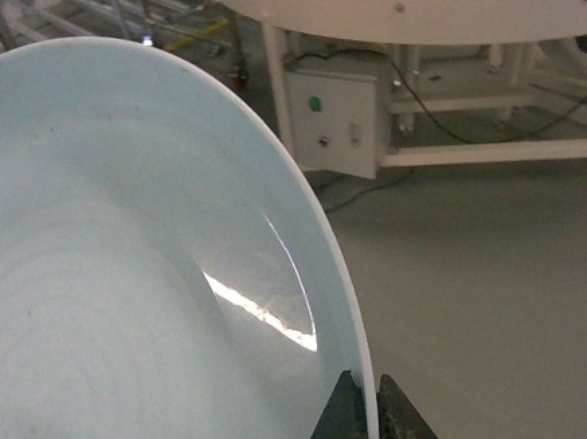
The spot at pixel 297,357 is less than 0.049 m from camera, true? No
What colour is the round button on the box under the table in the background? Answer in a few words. It is green.
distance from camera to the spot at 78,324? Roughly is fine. 0.13 m
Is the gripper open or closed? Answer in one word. Closed
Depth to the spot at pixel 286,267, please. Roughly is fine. 0.11 m
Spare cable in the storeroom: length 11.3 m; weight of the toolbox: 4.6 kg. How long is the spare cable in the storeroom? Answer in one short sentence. The spare cable is 11.3 m long.
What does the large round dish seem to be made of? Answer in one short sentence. It seems to be made of glazed ceramic or glossy plastic.
